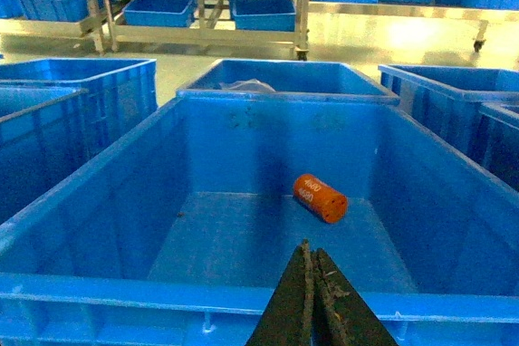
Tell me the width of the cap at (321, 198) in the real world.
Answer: About 44 millimeters.
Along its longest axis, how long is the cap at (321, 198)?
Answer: About 89 millimeters.
